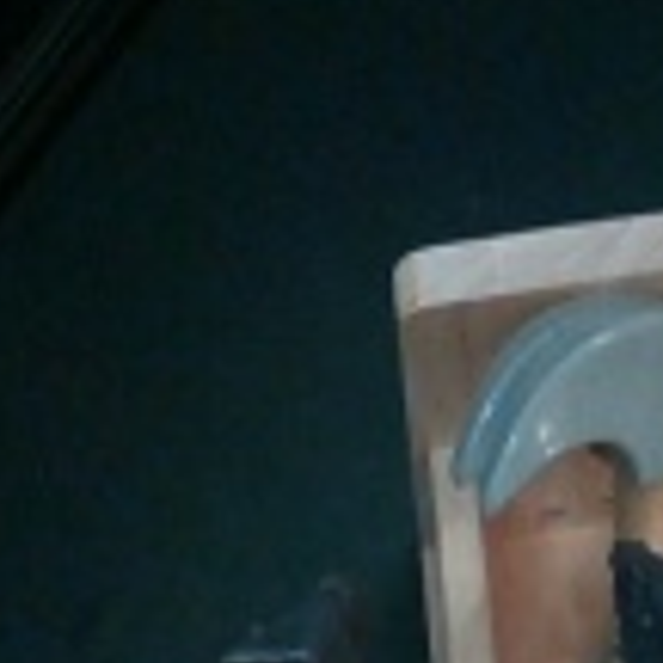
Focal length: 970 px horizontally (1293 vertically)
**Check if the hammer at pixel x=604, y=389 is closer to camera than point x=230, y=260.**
Yes

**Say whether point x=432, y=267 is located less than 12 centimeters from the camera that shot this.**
No

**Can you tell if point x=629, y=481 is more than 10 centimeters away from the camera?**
Yes

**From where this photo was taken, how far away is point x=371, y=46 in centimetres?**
41.4 centimeters

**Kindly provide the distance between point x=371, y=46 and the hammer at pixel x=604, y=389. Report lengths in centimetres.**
24.5 centimeters

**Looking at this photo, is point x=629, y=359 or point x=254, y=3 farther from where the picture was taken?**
Point x=254, y=3

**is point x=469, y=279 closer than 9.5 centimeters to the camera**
No

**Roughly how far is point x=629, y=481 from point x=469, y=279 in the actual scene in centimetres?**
5.0 centimeters

